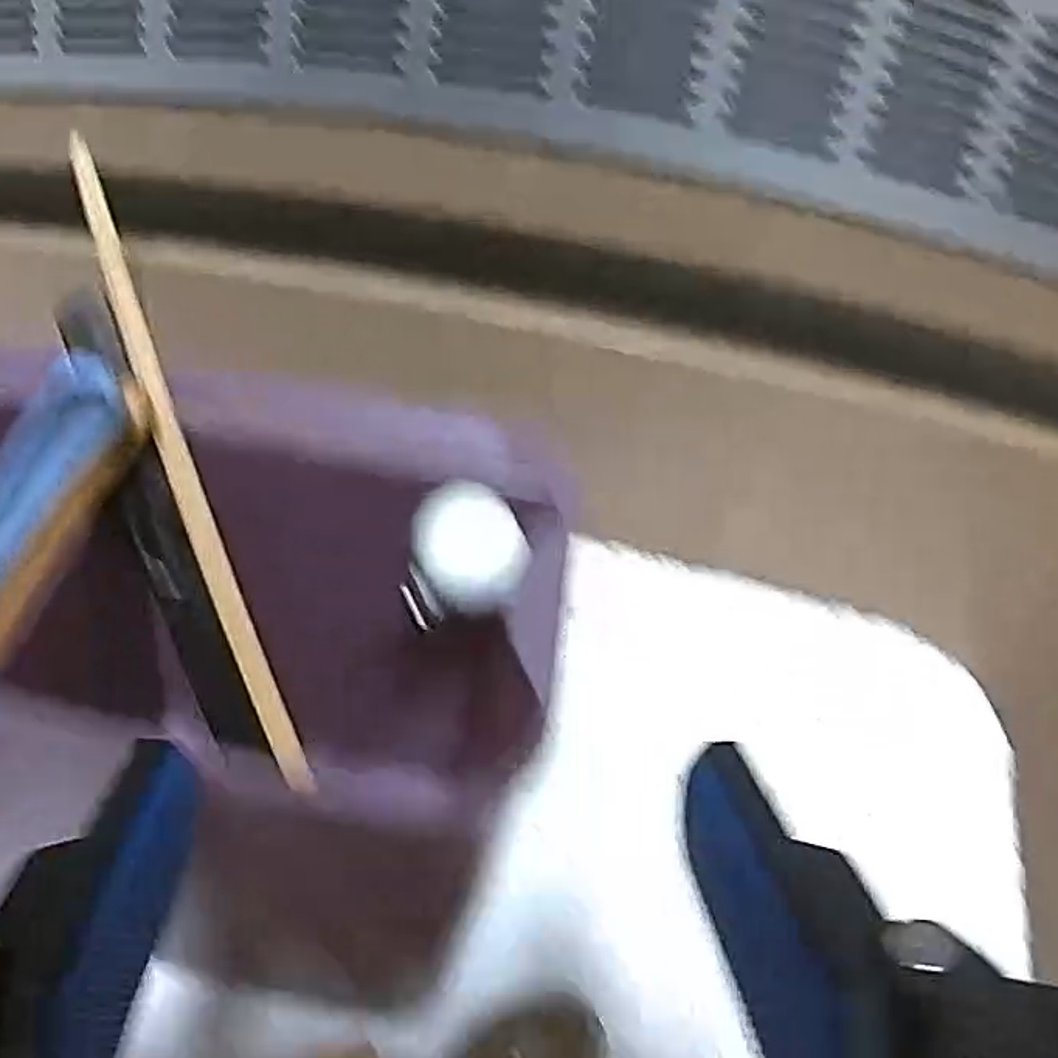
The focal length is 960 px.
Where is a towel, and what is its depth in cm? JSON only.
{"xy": [830, 740], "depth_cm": 26.0}
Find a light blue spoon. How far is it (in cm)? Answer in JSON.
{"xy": [24, 523], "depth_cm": 17.0}
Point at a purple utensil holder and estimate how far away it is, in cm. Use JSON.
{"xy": [334, 880], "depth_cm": 15.0}
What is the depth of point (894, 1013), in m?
0.068
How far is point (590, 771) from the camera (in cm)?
24.9
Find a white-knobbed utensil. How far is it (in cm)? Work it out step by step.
Pixel: (466, 546)
Endpoints: (463, 619), (478, 483)
Apparent size = √((478 - 463)² + (619 - 483)²) = 137 px
Real size ≈ 2.5 cm
Distance = focal length · real size / apparent size = 960 · 2.5 / 137 = 17.5 cm
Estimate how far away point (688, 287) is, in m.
0.262
